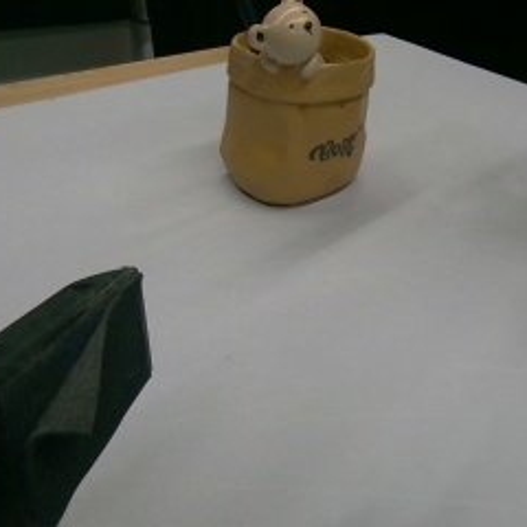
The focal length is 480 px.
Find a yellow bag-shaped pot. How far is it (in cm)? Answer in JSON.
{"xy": [297, 117], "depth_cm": 23.8}
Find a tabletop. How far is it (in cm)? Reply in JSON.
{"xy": [394, 363], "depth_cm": 19.4}
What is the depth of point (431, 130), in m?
0.376
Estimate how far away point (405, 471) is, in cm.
15.9
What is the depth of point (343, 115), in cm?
25.0
